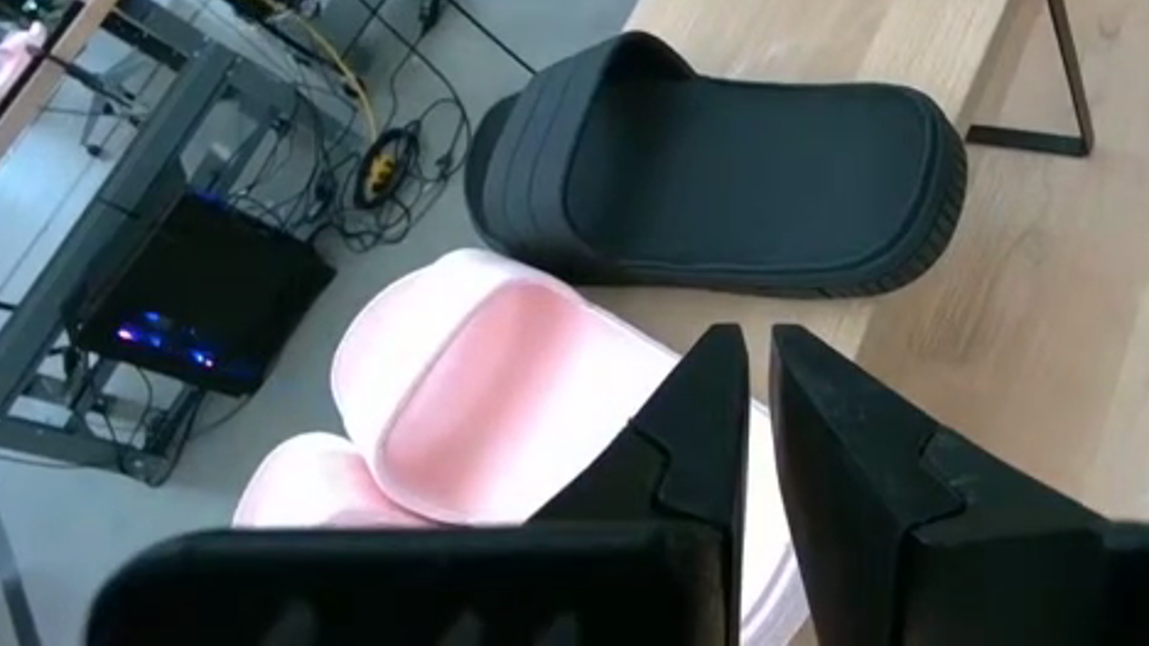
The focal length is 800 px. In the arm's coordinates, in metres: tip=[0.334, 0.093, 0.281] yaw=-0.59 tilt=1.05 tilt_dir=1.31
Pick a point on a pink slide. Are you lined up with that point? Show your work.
Pink slide: at (499, 374)
Going straight down, the gripper lands at: (1060, 627)
Error right in the image ≈ -0.148 m
Error up in the image ≈ 0.070 m
Image right, in the arm's axes = (cos(yaw), sin(yaw)) = (cos(-0.59), sin(-0.59)) = (0.831, -0.556)
Image up, in the arm's axes = (-sin(yaw), cos(yaw)) = (0.556, 0.831)
Move = error right * image right + error up * image up = -0.148 * (0.831, -0.556) + 0.070 * (0.556, 0.831) = (-0.084, 0.140) m
Target = tip + move = (0.334, 0.093) + (-0.084, 0.140) = (0.250, 0.233) m
Distance to move = sqrt((-0.084)^2 + 0.140^2) = 0.163 m
Lined up (within 0.02 m)? 0.163 >= 0.02, so no
